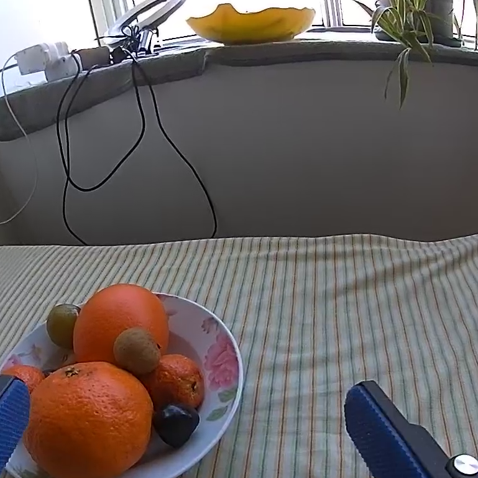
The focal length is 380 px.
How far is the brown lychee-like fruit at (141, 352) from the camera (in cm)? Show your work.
Actual span ~ 2.8 cm
Edge pixels: (115, 339), (159, 362)
Span in pixels = sqrt((159 - 115)**2 + (362 - 339)**2) = 50 px
Depth = focal length * actual span / span in pixels = 380 * 2.8 / 50 = 21.3 cm
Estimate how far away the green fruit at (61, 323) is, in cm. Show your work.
Actual span ~ 3.3 cm
Edge pixels: (57, 346), (65, 303)
Span in pixels = sqrt((65 - 57)**2 + (346 - 303)**2) = 44 px
Depth = focal length * actual span / span in pixels = 380 * 3.3 / 44 = 28.5 cm
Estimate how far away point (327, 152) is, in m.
0.501
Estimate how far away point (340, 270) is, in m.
0.332
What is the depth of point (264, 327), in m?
0.301
